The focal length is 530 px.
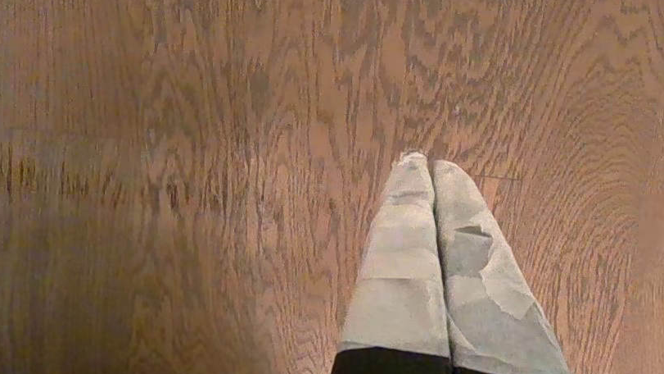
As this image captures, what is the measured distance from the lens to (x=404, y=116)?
54.3 cm

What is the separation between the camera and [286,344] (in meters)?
0.574

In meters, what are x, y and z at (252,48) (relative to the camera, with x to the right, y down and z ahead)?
(-0.079, -0.139, 0.544)

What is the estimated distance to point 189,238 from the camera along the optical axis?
0.567m

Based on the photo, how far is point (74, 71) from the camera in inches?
21.86

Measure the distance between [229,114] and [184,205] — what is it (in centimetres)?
10.6

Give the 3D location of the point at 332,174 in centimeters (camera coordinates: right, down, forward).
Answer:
(0.2, -1.3, 55.3)

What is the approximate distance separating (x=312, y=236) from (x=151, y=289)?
181 millimetres

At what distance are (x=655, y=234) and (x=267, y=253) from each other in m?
0.427

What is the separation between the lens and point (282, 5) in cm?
53.8

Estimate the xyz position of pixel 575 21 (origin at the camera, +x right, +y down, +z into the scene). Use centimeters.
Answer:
(25.2, -17.1, 52.5)

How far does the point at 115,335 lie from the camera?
582 mm

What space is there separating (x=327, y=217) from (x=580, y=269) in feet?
0.933

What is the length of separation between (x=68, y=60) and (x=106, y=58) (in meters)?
0.038

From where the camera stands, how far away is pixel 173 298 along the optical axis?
0.575m

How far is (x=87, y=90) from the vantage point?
557 mm

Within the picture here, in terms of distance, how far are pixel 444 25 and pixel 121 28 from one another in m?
0.326

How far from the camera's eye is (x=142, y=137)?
1.833ft
